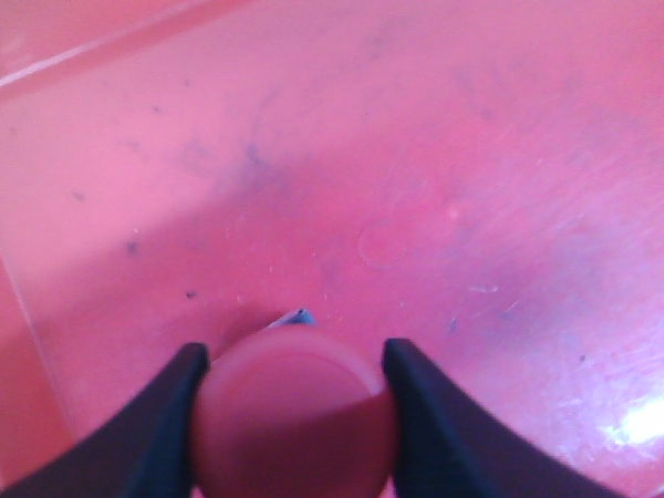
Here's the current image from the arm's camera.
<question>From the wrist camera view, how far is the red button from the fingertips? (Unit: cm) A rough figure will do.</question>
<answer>2 centimetres.</answer>
